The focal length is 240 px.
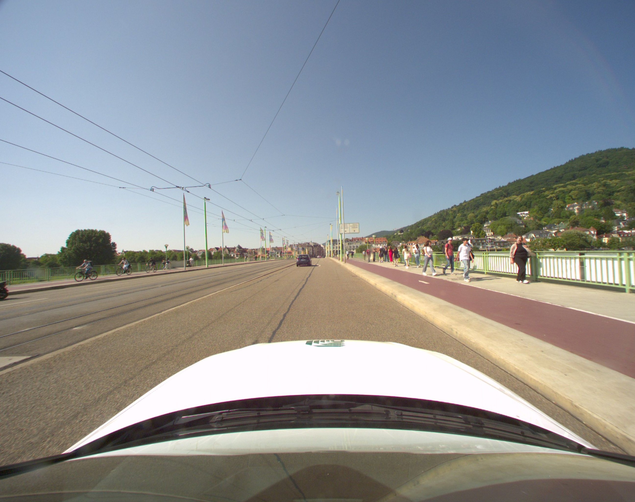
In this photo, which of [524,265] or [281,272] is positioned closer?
[524,265]

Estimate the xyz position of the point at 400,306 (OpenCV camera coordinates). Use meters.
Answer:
(2.12, 1.50, 6.43)

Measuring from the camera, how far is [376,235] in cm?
3419

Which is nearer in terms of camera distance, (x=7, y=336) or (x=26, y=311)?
(x=7, y=336)

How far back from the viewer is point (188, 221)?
103 feet

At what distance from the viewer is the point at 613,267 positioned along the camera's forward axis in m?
6.22

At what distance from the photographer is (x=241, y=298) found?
26.1 ft

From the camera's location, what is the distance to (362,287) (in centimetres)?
1006

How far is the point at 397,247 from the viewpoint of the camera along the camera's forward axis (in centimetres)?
1935

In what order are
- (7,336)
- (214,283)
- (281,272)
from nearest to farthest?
(7,336)
(214,283)
(281,272)

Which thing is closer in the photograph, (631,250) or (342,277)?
(631,250)

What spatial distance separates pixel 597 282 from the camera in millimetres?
6549

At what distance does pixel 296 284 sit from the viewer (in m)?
11.4

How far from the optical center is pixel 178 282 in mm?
13643

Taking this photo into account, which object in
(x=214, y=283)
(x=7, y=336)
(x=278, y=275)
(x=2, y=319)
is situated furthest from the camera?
(x=278, y=275)

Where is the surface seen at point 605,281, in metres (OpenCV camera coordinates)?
(7.57, 0.84, 6.33)

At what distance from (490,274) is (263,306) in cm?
995

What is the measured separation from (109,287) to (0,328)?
9945 mm

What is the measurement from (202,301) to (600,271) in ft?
38.6

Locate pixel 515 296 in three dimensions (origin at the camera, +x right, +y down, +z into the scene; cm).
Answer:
(497, 118, 609)

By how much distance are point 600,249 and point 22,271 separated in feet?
106

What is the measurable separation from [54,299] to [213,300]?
25.6 feet

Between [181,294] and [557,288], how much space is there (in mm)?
12388
